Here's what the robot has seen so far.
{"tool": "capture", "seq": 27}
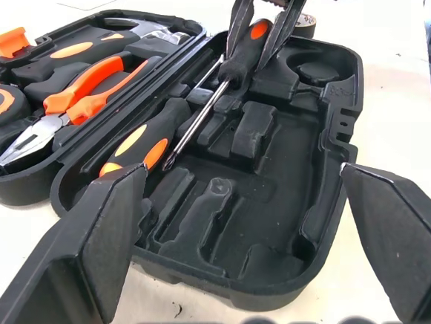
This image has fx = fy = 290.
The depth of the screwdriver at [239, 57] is 235 millimeters.
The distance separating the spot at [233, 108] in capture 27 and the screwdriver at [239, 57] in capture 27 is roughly 54 millimeters.
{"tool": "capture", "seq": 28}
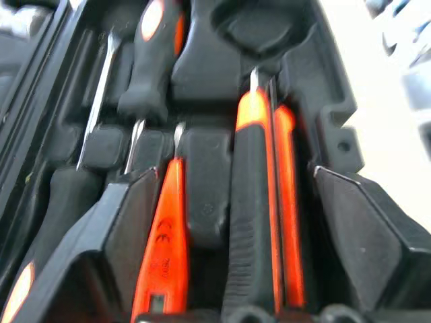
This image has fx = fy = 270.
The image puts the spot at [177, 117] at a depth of 138 millimeters.
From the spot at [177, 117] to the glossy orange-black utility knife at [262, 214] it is 72 millimeters.
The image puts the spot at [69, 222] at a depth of 103 millimeters.
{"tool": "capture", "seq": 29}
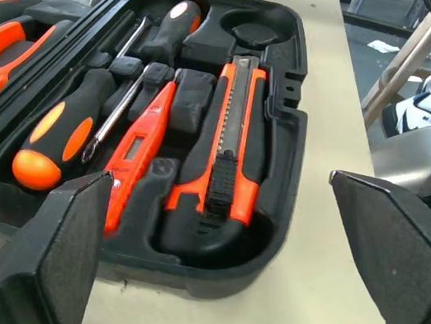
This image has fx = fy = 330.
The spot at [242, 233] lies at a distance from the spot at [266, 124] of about 71 millimeters.
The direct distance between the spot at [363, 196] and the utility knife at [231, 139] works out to 87 millimeters.
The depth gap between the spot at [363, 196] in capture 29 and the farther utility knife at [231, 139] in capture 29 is 78 millimeters.
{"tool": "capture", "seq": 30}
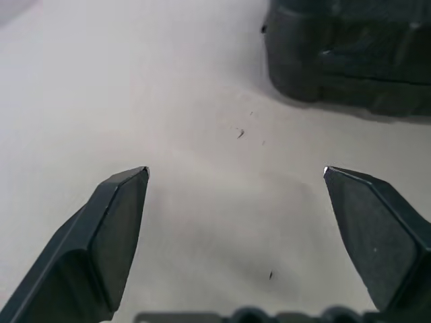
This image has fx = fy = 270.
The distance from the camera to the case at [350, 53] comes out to 122 millimeters.
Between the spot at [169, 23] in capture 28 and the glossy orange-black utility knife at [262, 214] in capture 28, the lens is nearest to the glossy orange-black utility knife at [262, 214] in capture 28.
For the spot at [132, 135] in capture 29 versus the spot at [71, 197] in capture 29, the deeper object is the spot at [132, 135] in capture 29.
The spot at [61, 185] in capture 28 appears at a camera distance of 109 millimeters.
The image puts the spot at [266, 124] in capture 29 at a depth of 182 millimeters.
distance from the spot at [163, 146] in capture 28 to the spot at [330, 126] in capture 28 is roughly 72 millimeters
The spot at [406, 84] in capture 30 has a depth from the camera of 127 millimeters.
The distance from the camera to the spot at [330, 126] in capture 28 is 111 millimeters.
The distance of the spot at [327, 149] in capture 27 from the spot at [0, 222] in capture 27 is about 212 millimeters.
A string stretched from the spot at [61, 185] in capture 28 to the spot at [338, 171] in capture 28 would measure 110 millimeters.
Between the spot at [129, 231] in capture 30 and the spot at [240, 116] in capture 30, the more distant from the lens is the spot at [240, 116] in capture 30.
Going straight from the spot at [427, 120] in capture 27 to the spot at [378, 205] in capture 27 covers 235 millimeters.
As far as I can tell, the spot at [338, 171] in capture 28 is 99 millimeters from the camera.
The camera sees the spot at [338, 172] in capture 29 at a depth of 120 millimeters.
